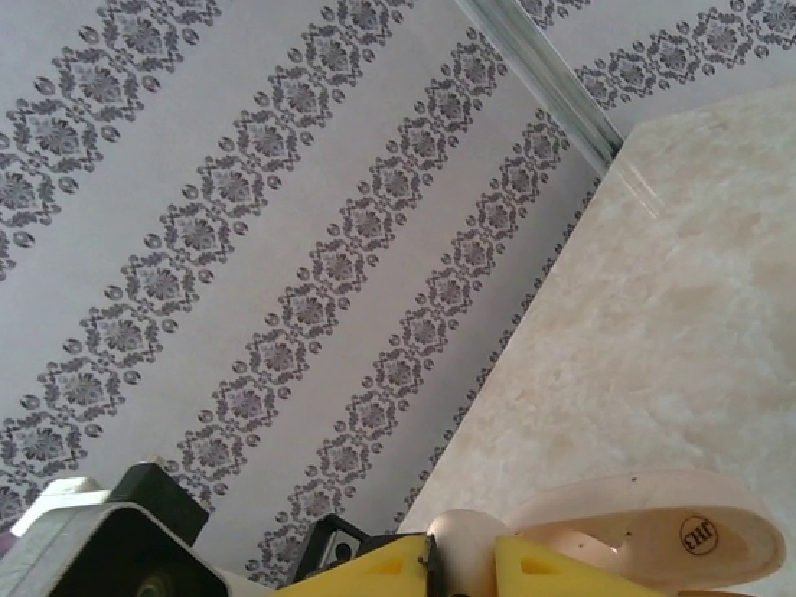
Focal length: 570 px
### Which of the two gets the larger horizontal pixel coordinate, the lid or the earbud seen at 466,534?
the lid

### Suppose a pointer is wrongly resting on the earbud seen at 466,534 instead of the lid. To fix it, should it slide right or left in the picture?
right

